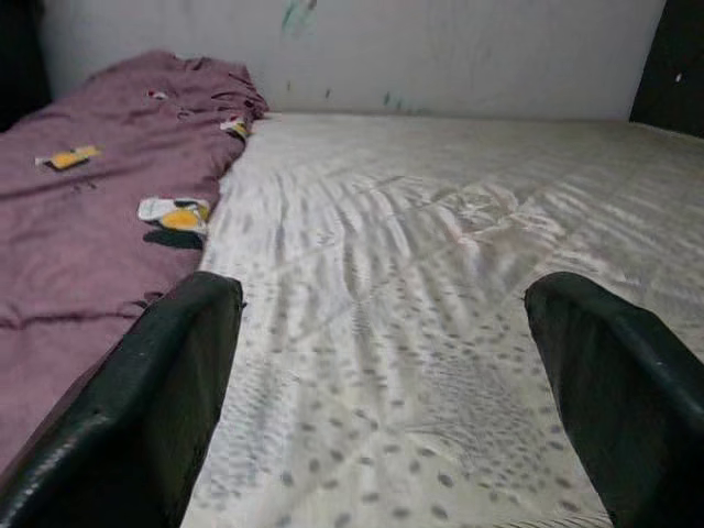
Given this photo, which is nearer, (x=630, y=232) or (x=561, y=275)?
(x=561, y=275)

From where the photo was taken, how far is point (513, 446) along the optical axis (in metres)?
0.246

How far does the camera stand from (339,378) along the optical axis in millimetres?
290

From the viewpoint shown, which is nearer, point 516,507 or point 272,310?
point 516,507

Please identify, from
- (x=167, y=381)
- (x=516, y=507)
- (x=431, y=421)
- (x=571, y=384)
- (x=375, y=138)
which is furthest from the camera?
(x=375, y=138)

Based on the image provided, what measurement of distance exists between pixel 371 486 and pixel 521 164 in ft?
2.555

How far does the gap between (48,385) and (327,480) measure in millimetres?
178

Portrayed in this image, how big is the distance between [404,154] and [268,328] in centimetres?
63.5

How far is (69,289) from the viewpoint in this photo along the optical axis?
0.309m

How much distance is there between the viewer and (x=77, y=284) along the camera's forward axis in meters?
0.321

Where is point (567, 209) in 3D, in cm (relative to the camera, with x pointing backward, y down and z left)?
(-62.5, -6.7, -29.9)

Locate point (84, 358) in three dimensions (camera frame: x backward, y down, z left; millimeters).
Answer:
(-280, 63, 170)

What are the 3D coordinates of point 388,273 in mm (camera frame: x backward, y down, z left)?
(-429, 15, -34)

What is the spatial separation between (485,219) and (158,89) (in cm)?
91.2

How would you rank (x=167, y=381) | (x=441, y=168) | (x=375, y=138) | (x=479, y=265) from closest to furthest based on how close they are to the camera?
1. (x=167, y=381)
2. (x=479, y=265)
3. (x=441, y=168)
4. (x=375, y=138)

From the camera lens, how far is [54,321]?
0.279 metres

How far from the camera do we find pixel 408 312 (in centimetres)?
36.6

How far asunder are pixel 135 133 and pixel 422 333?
733mm

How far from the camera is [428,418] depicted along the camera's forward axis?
0.262m

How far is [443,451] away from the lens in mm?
241

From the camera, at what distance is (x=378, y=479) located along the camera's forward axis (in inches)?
8.85

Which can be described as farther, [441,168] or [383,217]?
[441,168]

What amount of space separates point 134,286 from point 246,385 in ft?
0.415
